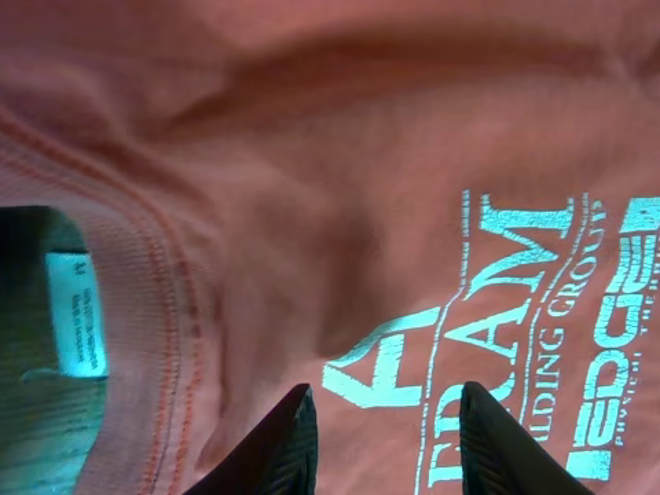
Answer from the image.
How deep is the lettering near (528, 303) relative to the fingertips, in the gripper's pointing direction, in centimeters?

3.7 centimeters.

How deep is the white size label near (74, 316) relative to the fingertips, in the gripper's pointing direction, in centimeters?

2.1 centimeters.

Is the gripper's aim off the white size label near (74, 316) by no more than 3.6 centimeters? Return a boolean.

False

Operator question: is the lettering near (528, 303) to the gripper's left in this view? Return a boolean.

False

